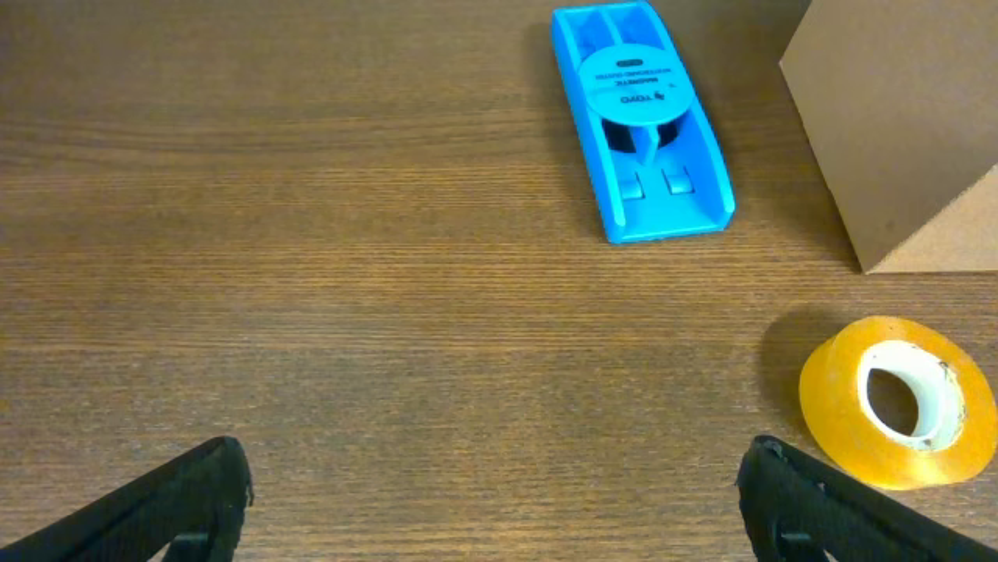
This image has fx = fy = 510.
| the box at (889, 63) alignment move from the tool axis | 6.0 inches right / 2.5 inches up |
| the yellow tape roll at (941, 455) from gripper fingertips | 6.1 inches |
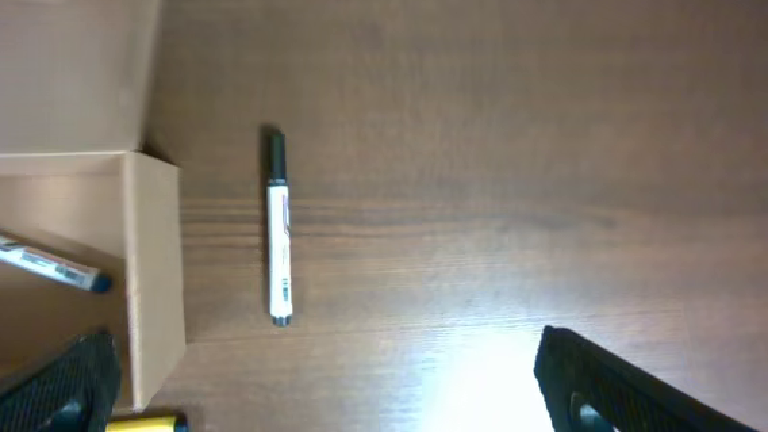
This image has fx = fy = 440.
| the box at (27, 53) alignment move from the tool axis | 6.7 inches left / 1.5 inches up |
